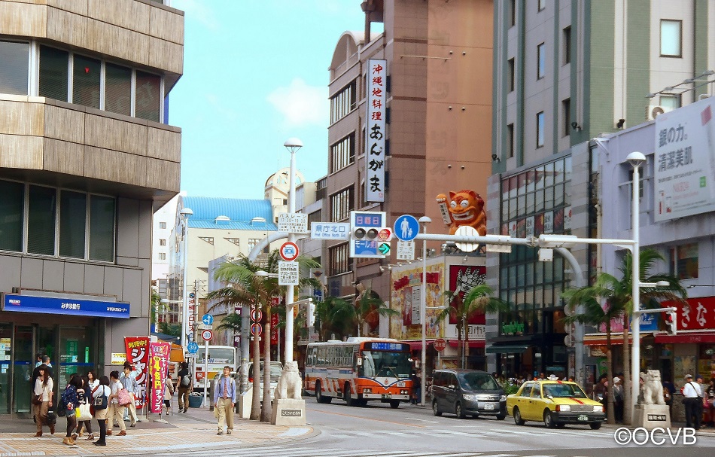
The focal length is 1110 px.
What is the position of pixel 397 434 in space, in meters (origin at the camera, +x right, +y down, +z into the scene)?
(1.10, 5.65, 30.39)

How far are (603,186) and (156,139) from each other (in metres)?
23.3

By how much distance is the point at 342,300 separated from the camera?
7681 cm

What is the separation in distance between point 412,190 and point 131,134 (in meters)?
46.7

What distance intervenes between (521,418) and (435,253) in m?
36.6

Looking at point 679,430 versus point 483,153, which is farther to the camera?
point 483,153

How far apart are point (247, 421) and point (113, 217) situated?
7.77 metres

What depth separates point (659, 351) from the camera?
4341 centimetres

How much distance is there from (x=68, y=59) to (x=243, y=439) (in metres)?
11.7

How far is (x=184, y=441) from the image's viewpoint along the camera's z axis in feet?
86.2

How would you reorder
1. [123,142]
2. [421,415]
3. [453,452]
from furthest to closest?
[421,415] > [123,142] > [453,452]

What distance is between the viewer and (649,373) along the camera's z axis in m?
33.9

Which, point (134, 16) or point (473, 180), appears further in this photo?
point (473, 180)

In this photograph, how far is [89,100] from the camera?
31.0 m

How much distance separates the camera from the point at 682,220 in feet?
138

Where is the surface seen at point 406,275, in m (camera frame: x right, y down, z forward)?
(3.15, 3.07, 71.81)

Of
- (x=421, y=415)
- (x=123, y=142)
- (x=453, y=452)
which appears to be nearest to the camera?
(x=453, y=452)

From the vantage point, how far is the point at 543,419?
35.4m

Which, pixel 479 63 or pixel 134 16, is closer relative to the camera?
pixel 134 16

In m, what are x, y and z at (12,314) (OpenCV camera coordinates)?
(-9.55, 2.37, 30.66)

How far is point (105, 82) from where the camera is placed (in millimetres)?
31531

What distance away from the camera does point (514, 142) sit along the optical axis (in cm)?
5909

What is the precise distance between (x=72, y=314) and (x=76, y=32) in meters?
7.72
